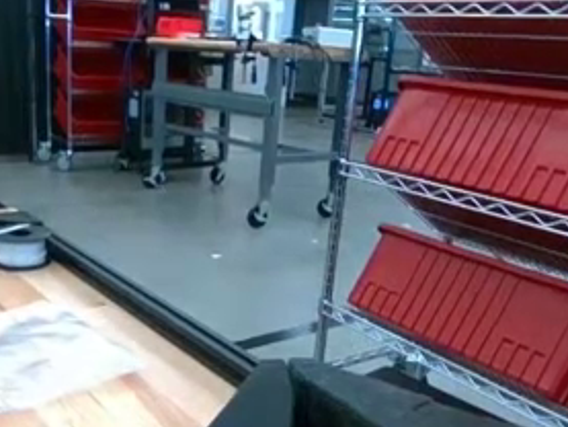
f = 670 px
Q: Work out whether the surface at column 433, row 171 or the surface at column 169, row 185 is the more distant one.
A: surface at column 169, row 185
Q: What's the depth of the surface at column 290, row 315 in this frame? I need it in metres.
A: 2.58
Q: Does the surface at column 183, row 204 lie farther from the camera than the surface at column 72, row 343? Reply YES or NO.
A: YES
